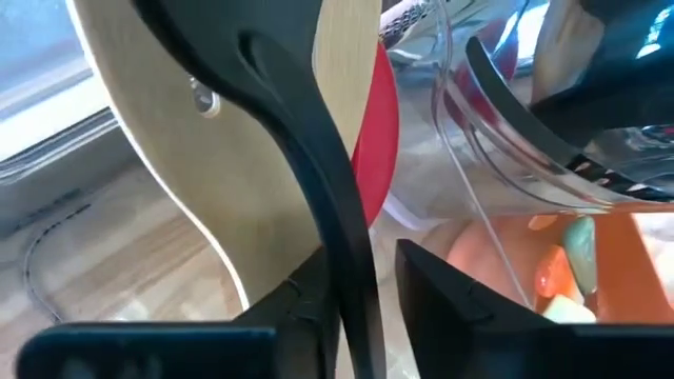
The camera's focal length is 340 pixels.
### Given the black long-handled utensil at (317, 158) and the red utensil at (378, 126), return the one farther from the camera.
The red utensil.

### Next: the surface at (487, 297) or the surface at (80, 61), which is closer to the camera?
The surface at (487, 297).

### How far away from the viewer does the surface at (452, 257) sit, in cm?
21.5 cm.

### what depth is the surface at (160, 290) at
Answer in cm.
16.0 cm.

### What is the Euclidean distance between the red utensil at (378, 126) and the black long-handled utensil at (317, 158), in cm?
5.8 cm.

### I need to know which of the surface at (17, 94) and the surface at (317, 195) is farther from the camera.
The surface at (17, 94).

### What is the distance between the camera and the surface at (453, 310), in cm?
6.5 cm.

